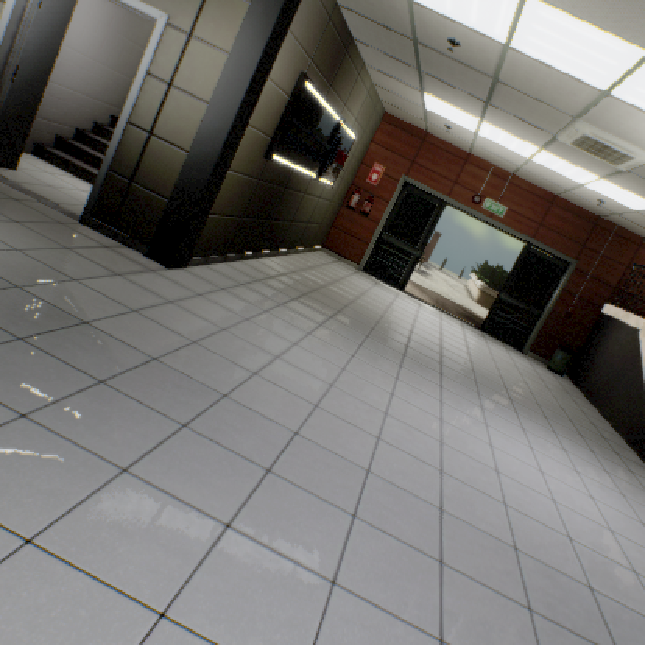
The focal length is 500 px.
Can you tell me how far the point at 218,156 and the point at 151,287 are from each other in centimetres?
141

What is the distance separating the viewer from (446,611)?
2262mm

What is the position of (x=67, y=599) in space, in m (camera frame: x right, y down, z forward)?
(-0.75, 0.83, 1.69)

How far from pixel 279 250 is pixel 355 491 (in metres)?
5.89

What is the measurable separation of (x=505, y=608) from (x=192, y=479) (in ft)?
5.35

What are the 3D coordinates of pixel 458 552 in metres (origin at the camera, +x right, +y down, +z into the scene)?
(0.76, 1.24, 2.71)

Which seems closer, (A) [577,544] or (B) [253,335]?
(A) [577,544]

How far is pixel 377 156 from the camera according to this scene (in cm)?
1044

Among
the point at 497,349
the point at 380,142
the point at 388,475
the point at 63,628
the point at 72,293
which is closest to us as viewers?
the point at 63,628

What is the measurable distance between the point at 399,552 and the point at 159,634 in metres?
1.22

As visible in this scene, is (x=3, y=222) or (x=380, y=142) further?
(x=380, y=142)

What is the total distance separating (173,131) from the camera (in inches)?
194

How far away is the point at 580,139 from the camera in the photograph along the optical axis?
547 centimetres

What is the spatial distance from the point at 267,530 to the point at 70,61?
7117 mm

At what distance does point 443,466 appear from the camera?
11.8 feet

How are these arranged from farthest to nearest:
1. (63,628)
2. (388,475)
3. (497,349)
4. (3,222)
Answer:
(497,349)
(3,222)
(388,475)
(63,628)

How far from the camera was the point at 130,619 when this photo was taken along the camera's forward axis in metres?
1.70

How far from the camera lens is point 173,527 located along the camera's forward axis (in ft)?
6.93

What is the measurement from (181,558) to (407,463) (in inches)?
71.2

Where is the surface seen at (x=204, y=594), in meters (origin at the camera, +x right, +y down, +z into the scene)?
(-0.39, 0.94, 1.88)

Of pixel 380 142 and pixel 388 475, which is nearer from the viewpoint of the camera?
pixel 388 475

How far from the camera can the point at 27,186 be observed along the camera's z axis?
18.7 feet

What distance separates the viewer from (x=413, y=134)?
10186 millimetres
